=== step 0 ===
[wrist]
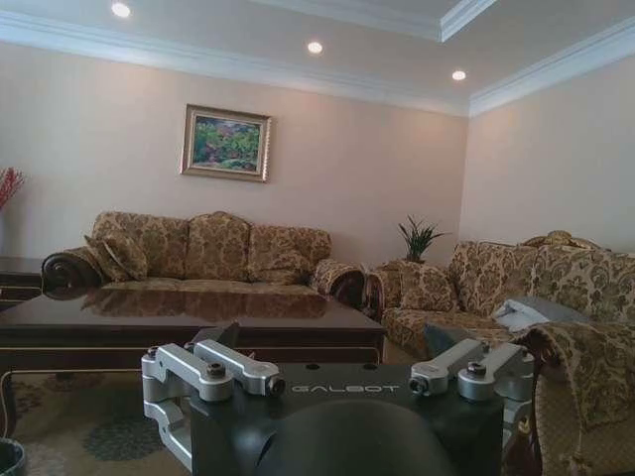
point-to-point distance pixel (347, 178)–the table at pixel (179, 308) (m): 2.5
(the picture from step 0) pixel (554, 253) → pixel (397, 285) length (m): 1.0
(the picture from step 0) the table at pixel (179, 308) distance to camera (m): 1.9
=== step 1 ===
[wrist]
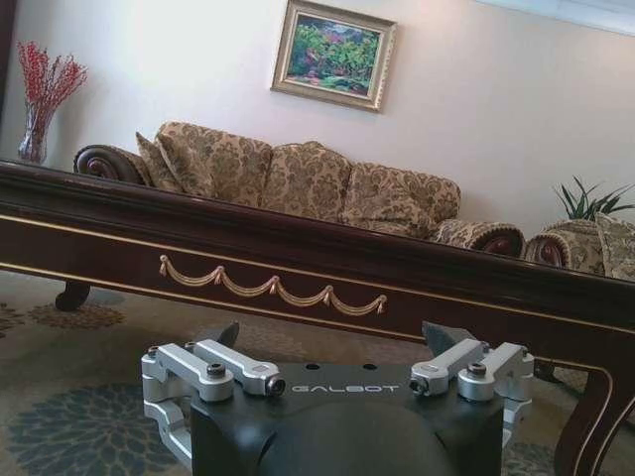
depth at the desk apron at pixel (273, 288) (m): 0.8
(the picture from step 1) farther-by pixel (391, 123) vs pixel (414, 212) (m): 0.5
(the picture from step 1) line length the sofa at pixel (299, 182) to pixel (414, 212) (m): 0.7
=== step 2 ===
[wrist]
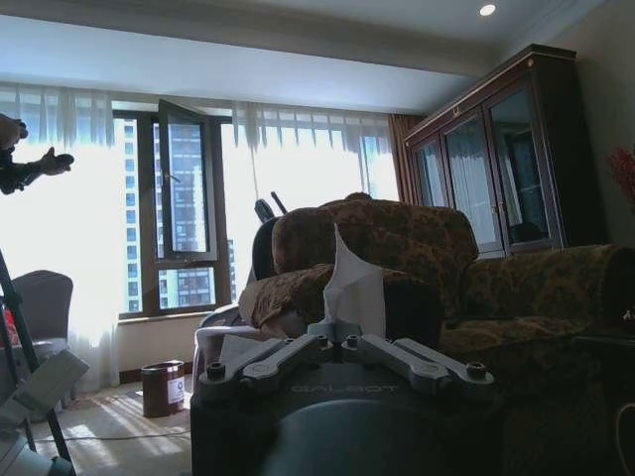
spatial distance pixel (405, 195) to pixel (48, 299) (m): 3.1
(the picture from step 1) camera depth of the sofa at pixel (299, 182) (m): 2.5
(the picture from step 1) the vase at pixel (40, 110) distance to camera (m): 2.5
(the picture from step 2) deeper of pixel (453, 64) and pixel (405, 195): pixel (405, 195)
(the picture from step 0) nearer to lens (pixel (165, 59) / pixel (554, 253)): pixel (554, 253)
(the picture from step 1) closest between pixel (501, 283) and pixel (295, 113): pixel (501, 283)
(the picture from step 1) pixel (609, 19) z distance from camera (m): 2.9
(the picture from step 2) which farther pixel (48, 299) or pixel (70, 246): pixel (70, 246)
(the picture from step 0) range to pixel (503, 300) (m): 2.4
